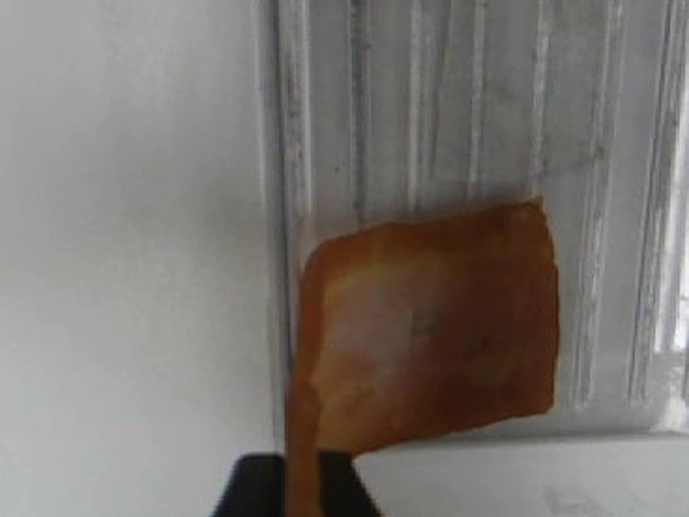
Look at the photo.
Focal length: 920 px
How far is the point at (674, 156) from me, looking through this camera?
17.5 cm
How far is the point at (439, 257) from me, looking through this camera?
17.0 cm
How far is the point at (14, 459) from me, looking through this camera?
18.1 cm
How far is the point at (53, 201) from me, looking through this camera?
16.6 cm
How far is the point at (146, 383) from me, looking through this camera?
17.9 cm
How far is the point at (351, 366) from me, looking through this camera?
17.0 cm
